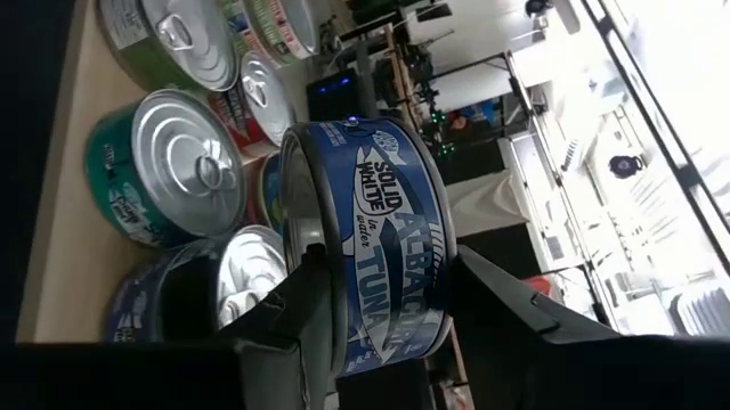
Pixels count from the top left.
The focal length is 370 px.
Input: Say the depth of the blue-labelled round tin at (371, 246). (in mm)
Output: It's roughly 89 millimetres from the lens.
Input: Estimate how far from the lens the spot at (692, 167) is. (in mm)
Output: 2187 millimetres or so.
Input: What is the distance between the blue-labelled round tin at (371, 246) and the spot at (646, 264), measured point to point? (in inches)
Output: It's about 168.3 inches.
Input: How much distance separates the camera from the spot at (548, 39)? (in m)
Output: 3.921 metres, roughly.
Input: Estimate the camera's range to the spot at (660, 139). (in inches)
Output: About 92.5 inches.
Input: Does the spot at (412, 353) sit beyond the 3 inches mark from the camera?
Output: Yep.
